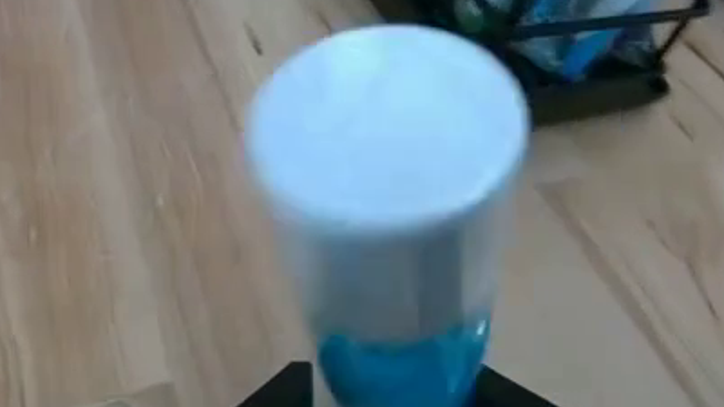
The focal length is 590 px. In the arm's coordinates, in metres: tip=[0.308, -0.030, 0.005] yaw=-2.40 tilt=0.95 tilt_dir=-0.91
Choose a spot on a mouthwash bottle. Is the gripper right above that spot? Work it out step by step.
Mouthwash bottle: pixel (390, 118)
Spot straight below the gripper: (387, 385)
Error right in the picture ≈ -0.012 m
Error up in the picture ≈ 0.000 m
Picture right, in the arm's axes = (cos(yaw), sin(yaw)) = (cos(-2.40), sin(-2.40)) = (-0.737, -0.675)
Picture up, in the arm's axes = (-sin(yaw), cos(yaw)) = (0.675, -0.737)
Move = error right × picture right + error up × picture up = -0.012 × (-0.737, -0.675) + 0.000 × (0.675, -0.737) = (0.009, 0.008) m
Goal = tip + move = (0.308, -0.030) + (0.009, 0.008) = (0.317, -0.022) m
Length of the move = √(0.009² + 0.008²) = 0.012 m
Lined up (within 0.02 m)? 0.012 < 0.02, so yes
